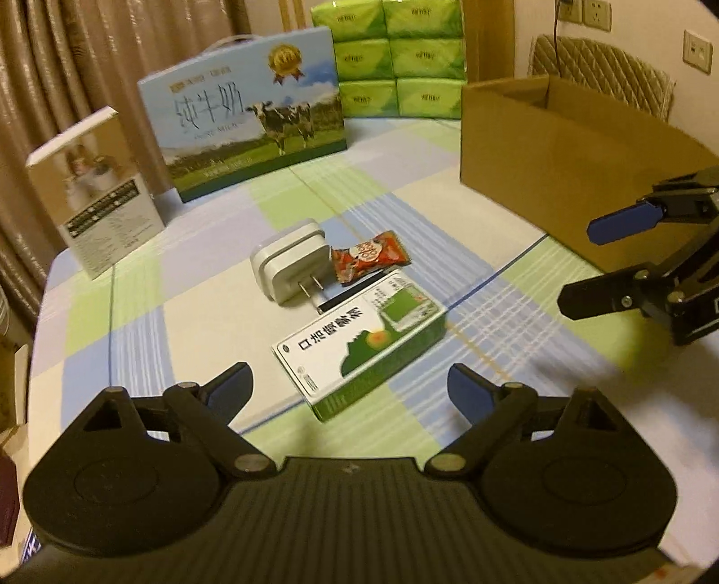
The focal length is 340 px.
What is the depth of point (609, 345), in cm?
21.4
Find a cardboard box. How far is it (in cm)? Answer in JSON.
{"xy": [560, 152], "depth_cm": 24.6}
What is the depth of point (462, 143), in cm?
35.4
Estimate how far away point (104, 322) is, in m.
0.297
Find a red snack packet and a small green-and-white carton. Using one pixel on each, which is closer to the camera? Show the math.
Red snack packet: at (353, 262), depth ≈ 29.4 cm
Small green-and-white carton: at (335, 360), depth ≈ 20.9 cm
Depths: 20.9 < 29.4
Closer to the camera: small green-and-white carton
